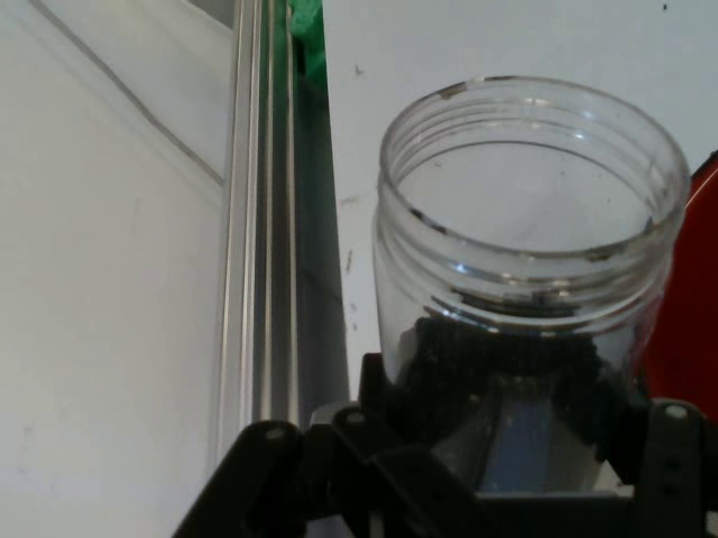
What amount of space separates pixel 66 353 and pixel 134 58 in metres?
0.375

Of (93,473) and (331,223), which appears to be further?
(331,223)

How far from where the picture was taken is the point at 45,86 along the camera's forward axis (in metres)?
0.673

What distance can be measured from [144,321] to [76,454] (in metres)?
0.138

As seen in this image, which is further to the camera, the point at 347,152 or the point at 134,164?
the point at 134,164

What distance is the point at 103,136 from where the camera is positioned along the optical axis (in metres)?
0.694

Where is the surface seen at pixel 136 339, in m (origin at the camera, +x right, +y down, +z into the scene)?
(-0.200, 0.063, 0.613)

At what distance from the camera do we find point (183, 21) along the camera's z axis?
866 mm

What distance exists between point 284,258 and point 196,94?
278 millimetres

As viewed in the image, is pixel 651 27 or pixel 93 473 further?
pixel 93 473

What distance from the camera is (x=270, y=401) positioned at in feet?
1.853

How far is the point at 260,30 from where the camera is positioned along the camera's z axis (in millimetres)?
852

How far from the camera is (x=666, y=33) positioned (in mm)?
359

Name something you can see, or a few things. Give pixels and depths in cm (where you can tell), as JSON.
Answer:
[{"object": "jar", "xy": [527, 269]}, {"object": "bowl", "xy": [689, 303], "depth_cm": 25.1}]

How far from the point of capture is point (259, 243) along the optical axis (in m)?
0.650

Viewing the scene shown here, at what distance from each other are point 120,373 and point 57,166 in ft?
0.685

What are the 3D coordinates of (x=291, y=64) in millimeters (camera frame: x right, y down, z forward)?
(-85, -256, 852)

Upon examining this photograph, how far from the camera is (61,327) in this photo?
22.44 inches
